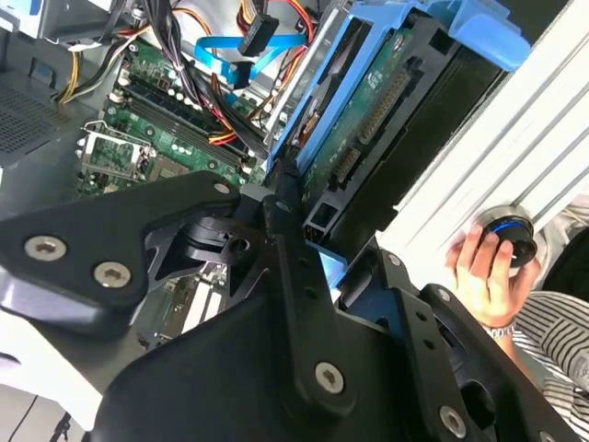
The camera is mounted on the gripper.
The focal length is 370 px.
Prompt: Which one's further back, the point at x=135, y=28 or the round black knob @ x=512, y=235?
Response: the round black knob @ x=512, y=235

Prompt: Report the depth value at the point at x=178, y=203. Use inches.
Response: approx. 3.7 inches

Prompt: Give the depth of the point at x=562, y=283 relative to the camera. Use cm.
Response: approx. 72.0 centimeters

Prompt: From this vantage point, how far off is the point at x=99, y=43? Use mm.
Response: approx. 288 millimeters

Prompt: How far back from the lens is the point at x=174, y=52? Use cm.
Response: approx. 29.2 centimeters

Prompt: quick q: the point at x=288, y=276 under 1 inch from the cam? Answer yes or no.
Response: no

